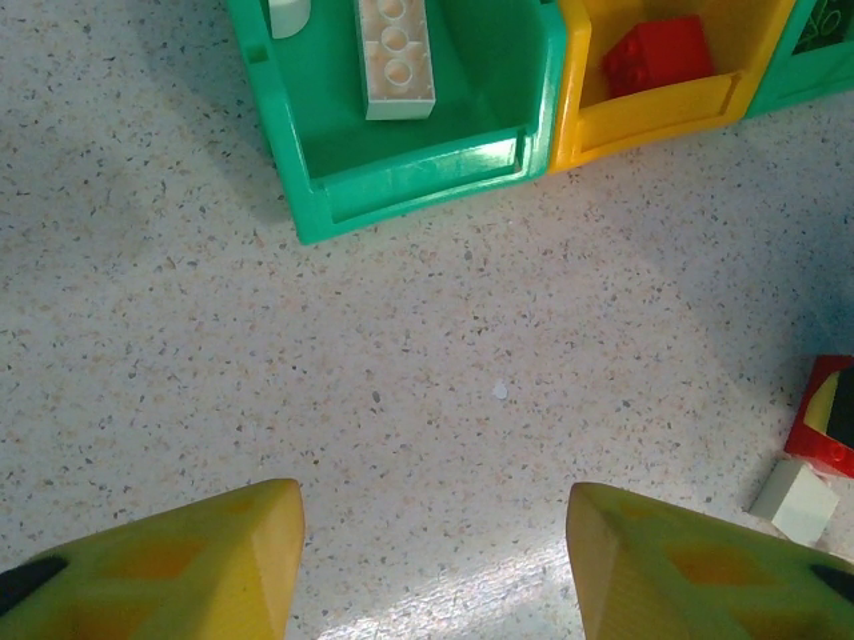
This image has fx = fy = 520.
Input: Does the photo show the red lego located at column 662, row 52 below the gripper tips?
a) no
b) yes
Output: a) no
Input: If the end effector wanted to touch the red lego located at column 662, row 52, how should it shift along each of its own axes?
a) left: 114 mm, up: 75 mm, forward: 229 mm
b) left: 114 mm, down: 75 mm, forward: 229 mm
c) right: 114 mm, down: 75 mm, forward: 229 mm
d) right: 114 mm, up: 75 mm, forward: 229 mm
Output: d) right: 114 mm, up: 75 mm, forward: 229 mm
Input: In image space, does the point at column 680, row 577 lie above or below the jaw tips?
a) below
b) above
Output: a) below
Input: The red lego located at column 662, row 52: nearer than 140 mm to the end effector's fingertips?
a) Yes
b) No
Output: b) No
